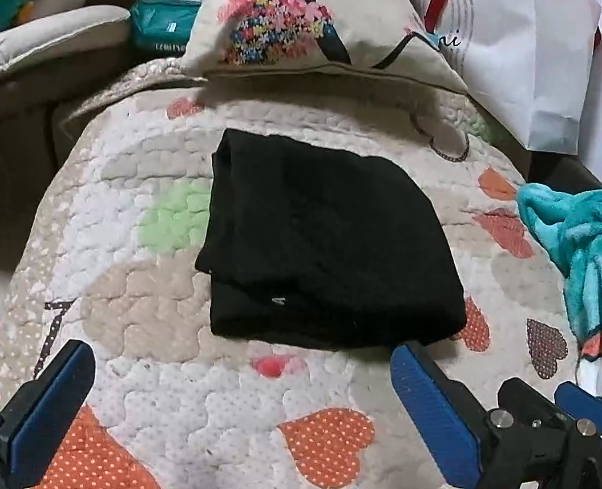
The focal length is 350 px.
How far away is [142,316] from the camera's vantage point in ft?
0.683

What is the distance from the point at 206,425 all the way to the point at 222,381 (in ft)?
0.098

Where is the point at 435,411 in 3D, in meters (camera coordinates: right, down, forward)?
(0.040, 0.047, 0.087)

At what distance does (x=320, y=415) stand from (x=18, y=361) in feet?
0.677

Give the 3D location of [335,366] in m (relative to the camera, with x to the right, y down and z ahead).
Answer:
(0.025, 0.084, 0.232)

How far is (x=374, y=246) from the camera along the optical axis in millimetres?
241

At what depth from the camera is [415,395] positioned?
0.100 metres

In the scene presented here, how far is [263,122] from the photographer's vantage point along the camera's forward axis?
15.79 inches

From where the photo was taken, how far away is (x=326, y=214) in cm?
24.6

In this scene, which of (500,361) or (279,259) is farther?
(500,361)

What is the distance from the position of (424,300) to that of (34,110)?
53.1 cm

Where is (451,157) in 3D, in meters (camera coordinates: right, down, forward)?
(0.235, -0.130, 0.493)

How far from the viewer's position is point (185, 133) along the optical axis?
0.355m

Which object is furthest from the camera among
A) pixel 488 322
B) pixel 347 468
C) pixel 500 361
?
pixel 488 322

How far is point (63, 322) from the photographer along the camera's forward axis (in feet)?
0.625

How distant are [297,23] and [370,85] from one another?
17.7 centimetres

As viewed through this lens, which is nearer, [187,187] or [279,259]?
[279,259]

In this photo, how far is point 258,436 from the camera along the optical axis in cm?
18.2

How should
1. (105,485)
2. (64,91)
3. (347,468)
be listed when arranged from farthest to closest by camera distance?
(64,91) → (347,468) → (105,485)

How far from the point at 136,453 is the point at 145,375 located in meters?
0.049

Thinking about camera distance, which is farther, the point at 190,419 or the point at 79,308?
the point at 79,308

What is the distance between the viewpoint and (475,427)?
0.232ft

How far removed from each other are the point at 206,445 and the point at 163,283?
0.376 ft
